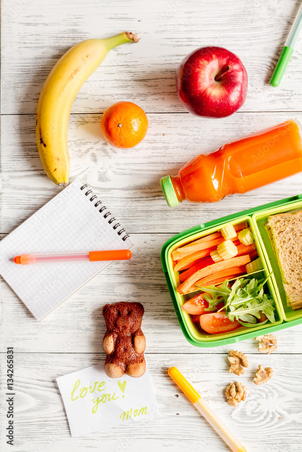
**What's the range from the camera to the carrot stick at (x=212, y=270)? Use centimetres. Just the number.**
45.6

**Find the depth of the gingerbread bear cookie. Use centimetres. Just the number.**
47.7

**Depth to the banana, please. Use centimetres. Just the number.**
47.3

